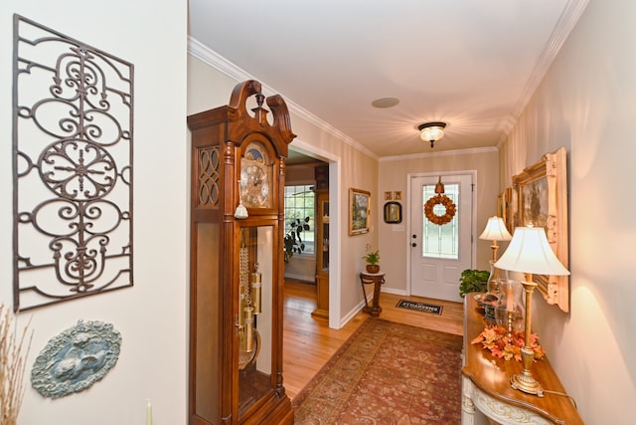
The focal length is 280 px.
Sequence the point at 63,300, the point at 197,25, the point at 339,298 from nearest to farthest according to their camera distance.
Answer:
the point at 63,300
the point at 197,25
the point at 339,298

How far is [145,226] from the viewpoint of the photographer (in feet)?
3.51

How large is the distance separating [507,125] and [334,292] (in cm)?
283

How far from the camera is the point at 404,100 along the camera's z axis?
8.33 ft

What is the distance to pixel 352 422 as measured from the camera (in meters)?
2.02

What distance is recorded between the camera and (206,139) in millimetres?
1573

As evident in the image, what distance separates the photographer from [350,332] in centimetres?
348

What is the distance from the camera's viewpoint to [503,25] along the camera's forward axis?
5.05ft

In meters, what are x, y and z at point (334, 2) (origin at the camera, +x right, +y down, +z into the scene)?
(0.08, -1.03, 1.38)

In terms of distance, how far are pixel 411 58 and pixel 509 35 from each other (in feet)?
1.77

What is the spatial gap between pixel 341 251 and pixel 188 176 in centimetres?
241

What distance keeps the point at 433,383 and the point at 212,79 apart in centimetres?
299

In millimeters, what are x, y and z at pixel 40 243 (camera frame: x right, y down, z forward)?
(-801, 89, 810)

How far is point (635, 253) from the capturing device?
0.92m

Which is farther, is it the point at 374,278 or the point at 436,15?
the point at 374,278

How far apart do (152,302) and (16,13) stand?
963 mm

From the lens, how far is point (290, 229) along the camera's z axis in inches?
241

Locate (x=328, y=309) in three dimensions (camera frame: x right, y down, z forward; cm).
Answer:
(15, 138, 403)

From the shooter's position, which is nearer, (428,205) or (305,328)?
(305,328)

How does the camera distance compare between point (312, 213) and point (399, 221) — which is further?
point (312, 213)

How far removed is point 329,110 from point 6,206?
8.13 feet

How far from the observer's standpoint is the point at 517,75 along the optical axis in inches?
81.5

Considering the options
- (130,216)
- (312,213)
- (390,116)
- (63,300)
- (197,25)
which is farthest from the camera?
(312,213)
